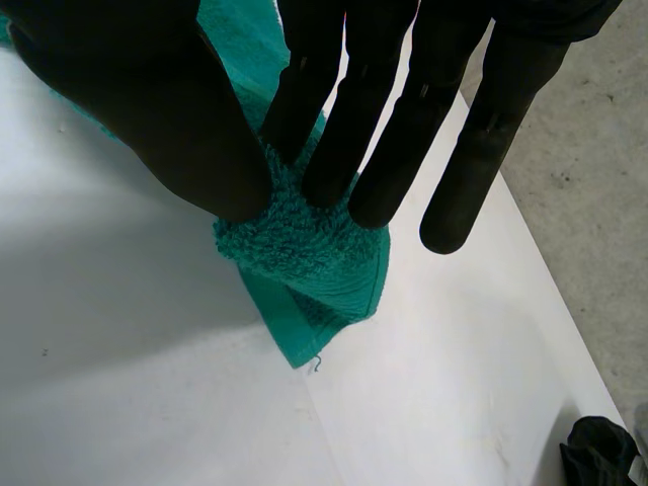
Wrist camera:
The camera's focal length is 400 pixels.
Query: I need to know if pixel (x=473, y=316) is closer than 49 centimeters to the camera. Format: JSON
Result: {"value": true}
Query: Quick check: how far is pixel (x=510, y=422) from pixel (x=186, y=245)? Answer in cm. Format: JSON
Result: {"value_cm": 29.4}
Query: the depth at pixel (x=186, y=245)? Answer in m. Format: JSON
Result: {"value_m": 0.177}
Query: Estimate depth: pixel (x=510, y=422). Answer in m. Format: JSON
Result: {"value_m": 0.319}
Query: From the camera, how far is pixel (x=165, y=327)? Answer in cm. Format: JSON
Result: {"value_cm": 15.6}
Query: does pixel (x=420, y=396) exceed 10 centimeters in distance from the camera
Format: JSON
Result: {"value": true}
